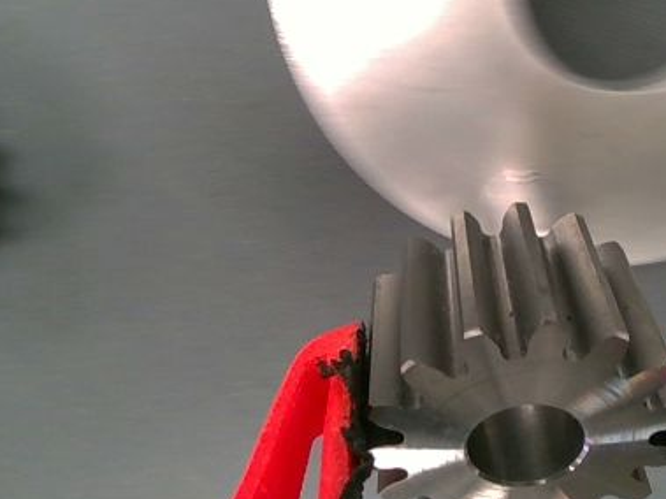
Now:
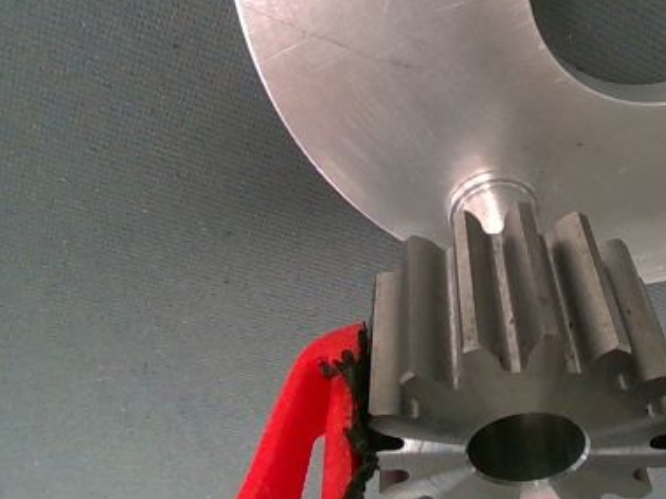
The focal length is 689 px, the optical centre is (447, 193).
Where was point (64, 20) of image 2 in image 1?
[173, 100]
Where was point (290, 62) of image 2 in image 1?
[335, 99]
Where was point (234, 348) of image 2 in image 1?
hidden
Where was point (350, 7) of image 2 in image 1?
[381, 52]
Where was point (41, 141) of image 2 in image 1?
[165, 198]
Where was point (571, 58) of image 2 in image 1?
[567, 65]
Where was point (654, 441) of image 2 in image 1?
on the gripper
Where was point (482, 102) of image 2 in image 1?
[498, 110]
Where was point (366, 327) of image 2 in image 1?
on the gripper
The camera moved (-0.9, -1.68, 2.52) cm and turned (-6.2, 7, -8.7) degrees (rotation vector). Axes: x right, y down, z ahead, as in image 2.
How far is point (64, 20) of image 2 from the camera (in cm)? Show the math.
In image 1: (173, 100)
Lens distortion: small
With the camera's turn undone = (173, 100) rotated by (6.2, -7, 8.7) degrees = (87, -36)
Shift in y = -36 - 20 = -56 px
Pixels from centre = -36 - 193 = -229 px
Depth = (focal length · move down - pixels from centre · move ahead) / shift = (689 · (-1.68) - (-229) · 2.52) / (-56) = (-1157.52 - (-577.08)) / (-56) = -580.44 / (-56) = 10.4 cm
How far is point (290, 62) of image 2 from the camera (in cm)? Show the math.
In image 1: (335, 99)
Lens distortion: small
With the camera's turn undone = (335, 99) rotated by (6.2, -7, 8.7) degrees = (265, -5)
Shift in y = -5 - 62 = -67 px
Pixels from centre = -5 - 193 = -198 px
Depth = (focal length · move down - pixels from centre · move ahead) / shift = (689 · (-1.68) - (-198) · 2.52) / (-67) = (-1157.52 - (-498.96)) / (-67) = -658.56 / (-67) = 9.8 cm
